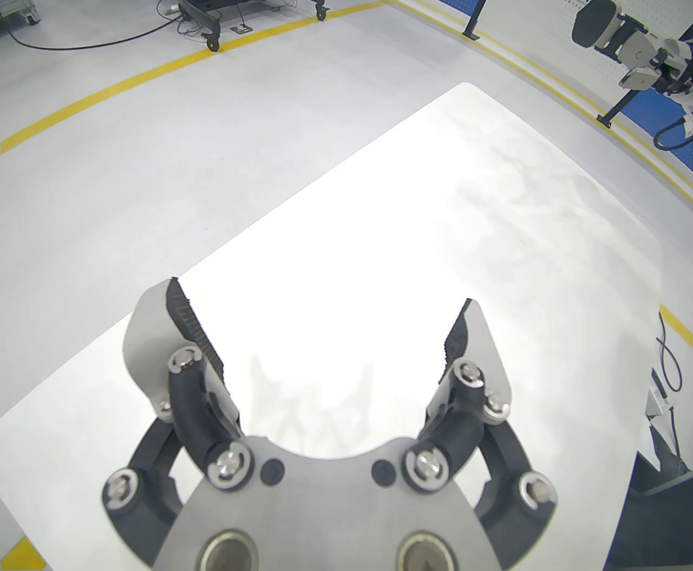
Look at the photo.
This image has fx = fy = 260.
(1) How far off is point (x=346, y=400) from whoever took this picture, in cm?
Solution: 25.8cm
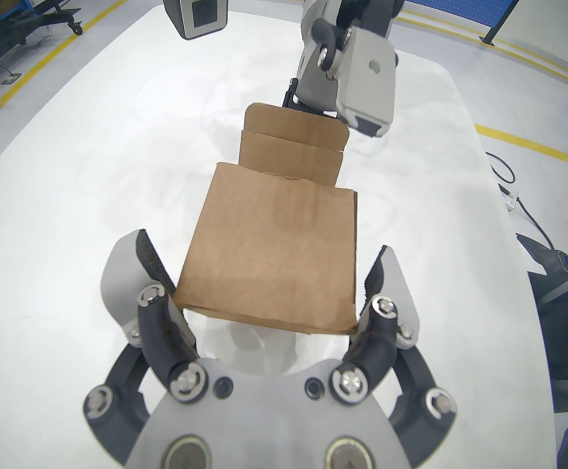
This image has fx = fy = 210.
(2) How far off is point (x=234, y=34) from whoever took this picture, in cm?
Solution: 34.2cm
